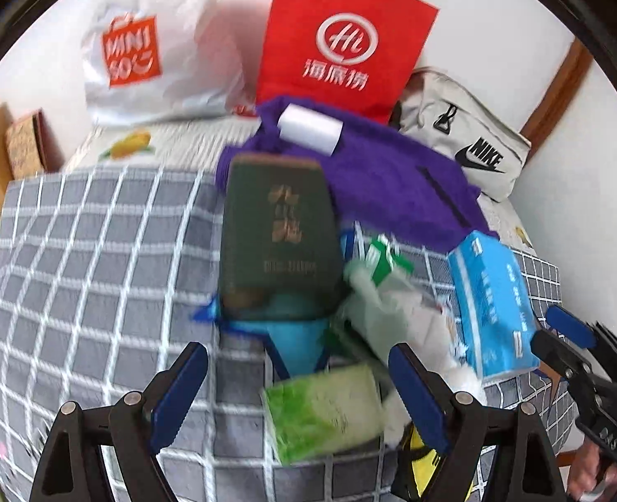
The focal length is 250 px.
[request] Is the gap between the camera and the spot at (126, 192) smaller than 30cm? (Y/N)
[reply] Y.
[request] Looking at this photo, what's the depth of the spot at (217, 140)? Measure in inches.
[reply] 11.7in.
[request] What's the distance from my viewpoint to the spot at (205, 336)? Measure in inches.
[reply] 6.4in.
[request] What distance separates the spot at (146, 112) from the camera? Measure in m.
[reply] 0.265m.
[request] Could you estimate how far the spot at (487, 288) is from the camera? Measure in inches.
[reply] 8.1in.
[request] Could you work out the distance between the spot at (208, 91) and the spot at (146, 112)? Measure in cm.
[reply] 9.3cm.
